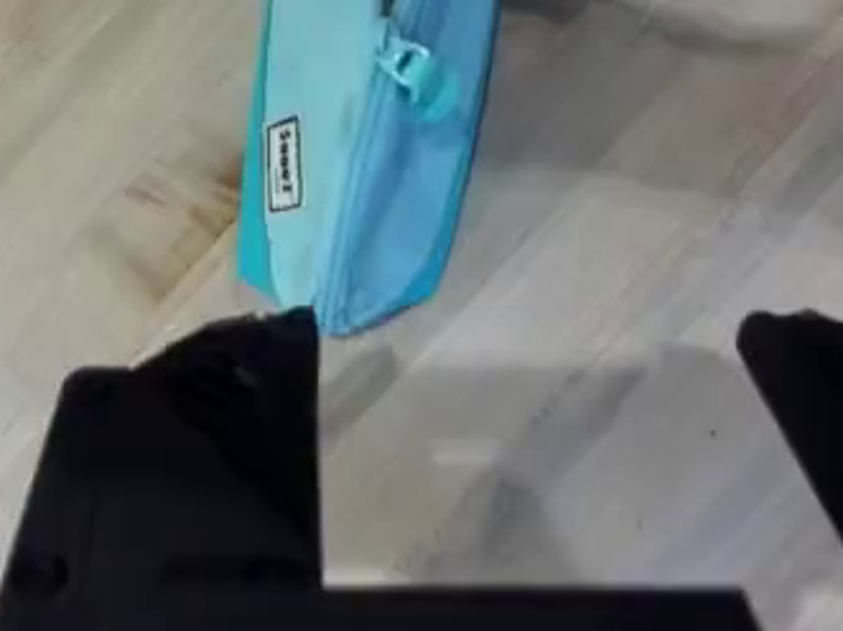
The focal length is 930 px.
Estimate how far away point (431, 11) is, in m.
0.281
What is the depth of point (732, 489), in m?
0.324
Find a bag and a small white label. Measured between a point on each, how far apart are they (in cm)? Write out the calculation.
Bag: at (383, 1), depth ≈ 27.8 cm
Small white label: at (286, 192), depth ≈ 31.9 cm
Gap in the image plane ≈ 6.2 cm
Depth gap = 31.9 - 27.8 = 4.1 cm
Distance = √(gap in the image plane² + depth gap²) = √(6.2² + 4.1²) = 7.4 cm
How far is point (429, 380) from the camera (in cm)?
35.0
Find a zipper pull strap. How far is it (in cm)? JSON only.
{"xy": [406, 59], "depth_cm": 27.0}
